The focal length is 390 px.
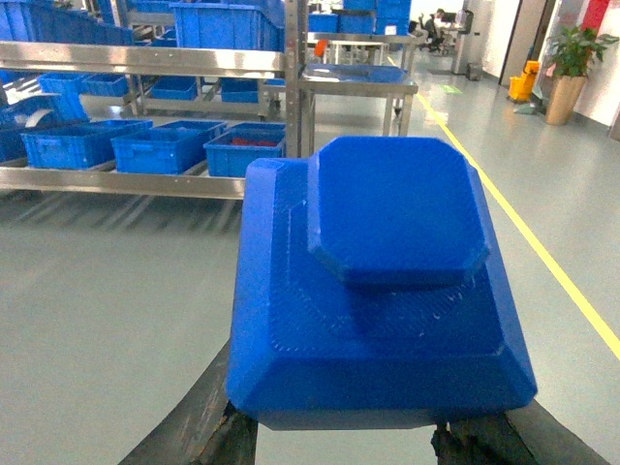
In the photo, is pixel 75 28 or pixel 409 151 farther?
pixel 75 28

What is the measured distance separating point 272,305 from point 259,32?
170.2 cm

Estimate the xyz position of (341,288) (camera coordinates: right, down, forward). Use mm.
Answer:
(4, 7, 64)

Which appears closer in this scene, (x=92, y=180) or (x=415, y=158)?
(x=415, y=158)

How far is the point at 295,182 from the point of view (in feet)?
0.245

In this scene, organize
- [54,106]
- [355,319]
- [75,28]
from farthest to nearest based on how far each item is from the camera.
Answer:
[54,106]
[75,28]
[355,319]

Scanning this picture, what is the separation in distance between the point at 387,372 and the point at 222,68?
170.7 cm

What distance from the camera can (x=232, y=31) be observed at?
1510 mm

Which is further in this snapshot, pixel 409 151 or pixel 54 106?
pixel 54 106

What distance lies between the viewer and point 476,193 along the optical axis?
63 mm

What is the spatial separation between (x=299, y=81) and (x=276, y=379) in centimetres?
185.4

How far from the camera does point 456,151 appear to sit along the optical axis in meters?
0.069

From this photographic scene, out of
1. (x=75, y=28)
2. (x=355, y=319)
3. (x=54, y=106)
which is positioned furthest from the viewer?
(x=54, y=106)

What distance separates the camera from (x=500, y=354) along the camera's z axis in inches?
2.45

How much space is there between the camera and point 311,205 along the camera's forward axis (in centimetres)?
6.0

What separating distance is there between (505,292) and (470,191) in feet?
0.067

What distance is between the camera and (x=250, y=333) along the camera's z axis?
0.209ft

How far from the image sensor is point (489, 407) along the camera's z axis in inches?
2.63

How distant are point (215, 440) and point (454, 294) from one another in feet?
0.147

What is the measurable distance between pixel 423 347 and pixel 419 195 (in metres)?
0.024

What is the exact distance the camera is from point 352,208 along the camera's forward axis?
60mm

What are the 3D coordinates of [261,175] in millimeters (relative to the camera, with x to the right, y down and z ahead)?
(-11, -13, 75)

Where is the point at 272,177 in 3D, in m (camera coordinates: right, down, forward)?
(-0.009, -0.012, 0.075)
